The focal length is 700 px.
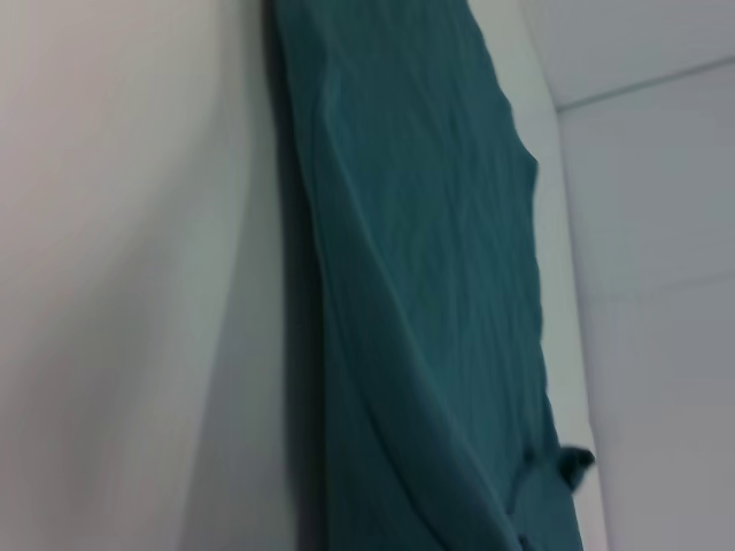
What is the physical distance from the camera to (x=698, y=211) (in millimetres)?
1012

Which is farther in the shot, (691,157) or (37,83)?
(691,157)

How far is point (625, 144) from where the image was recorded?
1123 mm

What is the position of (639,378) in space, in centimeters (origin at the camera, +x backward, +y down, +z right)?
(-95.3, 13.3, 37.6)

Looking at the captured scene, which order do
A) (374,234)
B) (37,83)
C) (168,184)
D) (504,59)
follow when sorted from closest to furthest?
(37,83)
(168,184)
(374,234)
(504,59)

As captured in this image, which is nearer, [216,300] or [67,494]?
[67,494]

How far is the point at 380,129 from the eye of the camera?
418mm

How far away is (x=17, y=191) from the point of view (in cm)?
17.8

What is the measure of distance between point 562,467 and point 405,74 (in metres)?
0.36

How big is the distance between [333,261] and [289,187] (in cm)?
3.7

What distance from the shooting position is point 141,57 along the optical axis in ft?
0.76

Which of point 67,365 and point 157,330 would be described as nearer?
point 67,365

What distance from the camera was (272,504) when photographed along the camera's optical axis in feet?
0.82

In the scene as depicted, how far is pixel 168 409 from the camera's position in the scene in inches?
8.30

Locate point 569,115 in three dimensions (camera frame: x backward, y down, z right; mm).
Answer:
(-1196, -280, 355)

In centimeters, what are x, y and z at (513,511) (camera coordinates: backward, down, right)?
(-51.2, 16.8, 11.2)

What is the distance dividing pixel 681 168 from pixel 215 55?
953 mm

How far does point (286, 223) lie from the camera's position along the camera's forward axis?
0.963ft

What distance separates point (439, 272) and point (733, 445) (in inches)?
23.55

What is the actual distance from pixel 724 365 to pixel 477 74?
52.2 cm

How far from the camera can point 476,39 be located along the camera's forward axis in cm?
69.1

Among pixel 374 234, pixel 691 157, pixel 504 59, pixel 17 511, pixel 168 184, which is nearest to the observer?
pixel 17 511

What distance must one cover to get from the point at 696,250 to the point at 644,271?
0.07m
